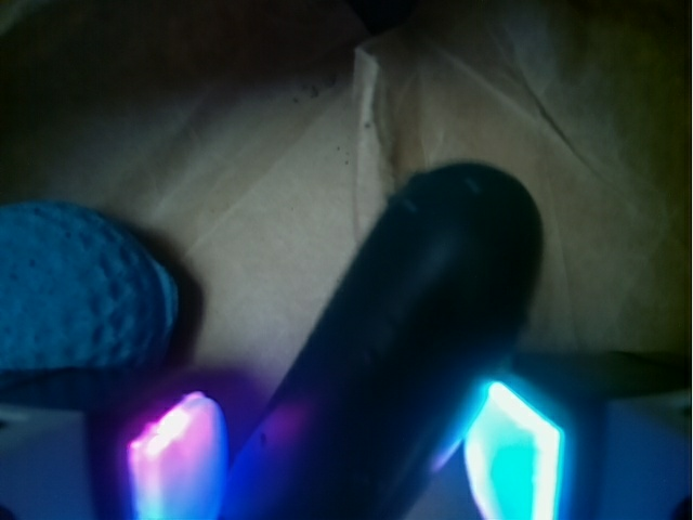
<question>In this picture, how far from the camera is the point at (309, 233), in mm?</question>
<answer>75 mm</answer>
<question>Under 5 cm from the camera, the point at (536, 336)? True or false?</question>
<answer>False</answer>
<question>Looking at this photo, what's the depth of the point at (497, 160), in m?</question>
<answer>0.074 m</answer>
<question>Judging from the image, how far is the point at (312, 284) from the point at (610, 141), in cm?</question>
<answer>7.0 cm</answer>
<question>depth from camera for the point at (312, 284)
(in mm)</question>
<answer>73 mm</answer>
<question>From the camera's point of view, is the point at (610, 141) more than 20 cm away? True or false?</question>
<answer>False</answer>
